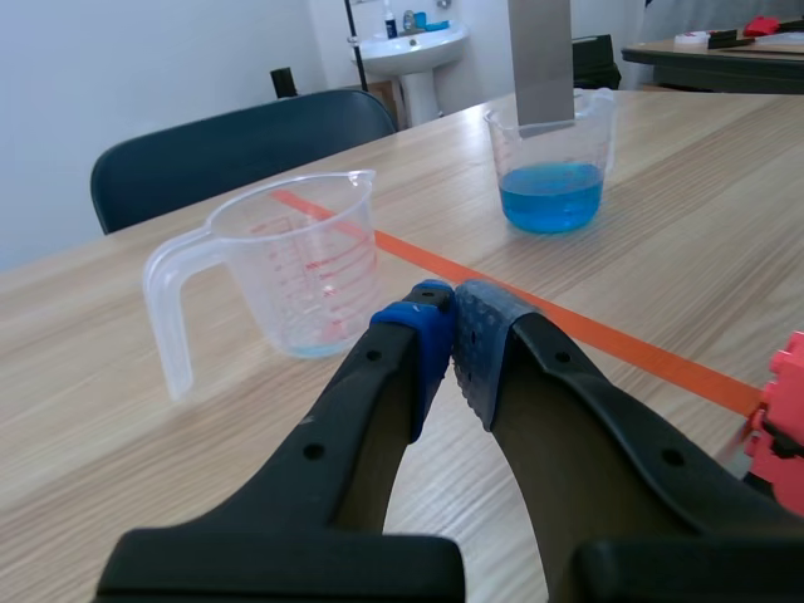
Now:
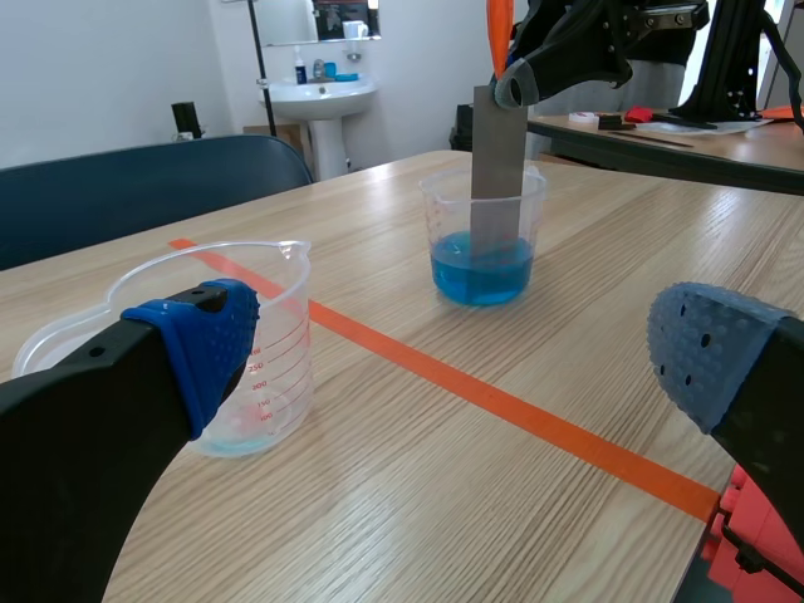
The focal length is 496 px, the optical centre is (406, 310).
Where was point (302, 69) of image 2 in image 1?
[392, 23]
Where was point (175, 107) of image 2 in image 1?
[273, 74]
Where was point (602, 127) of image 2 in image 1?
[712, 46]
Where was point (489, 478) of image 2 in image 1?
hidden
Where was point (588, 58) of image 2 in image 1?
out of view
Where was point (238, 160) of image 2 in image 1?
[326, 114]
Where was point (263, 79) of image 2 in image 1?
[353, 37]
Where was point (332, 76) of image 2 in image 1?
[422, 26]
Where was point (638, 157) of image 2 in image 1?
[755, 76]
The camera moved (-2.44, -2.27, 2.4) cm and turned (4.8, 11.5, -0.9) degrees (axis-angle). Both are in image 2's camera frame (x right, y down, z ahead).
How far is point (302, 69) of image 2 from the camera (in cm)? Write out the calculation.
In image 1: (392, 23)
Lens distortion: small
Corrected for the turn = (392, 23) rotated by (-4.8, -11.5, 0.9) degrees = (297, 69)
Parallax in x = 297 - 302 = -5 px, too small to triangulate
Depth ≈ 249.2 cm
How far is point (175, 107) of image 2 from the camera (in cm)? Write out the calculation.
In image 1: (273, 74)
Lens distortion: small
Corrected for the turn = (273, 74) rotated by (-4.8, -11.5, 0.9) degrees = (170, 105)
Parallax in x = 170 - 175 = -5 px, too small to triangulate
Depth ≈ 194.1 cm
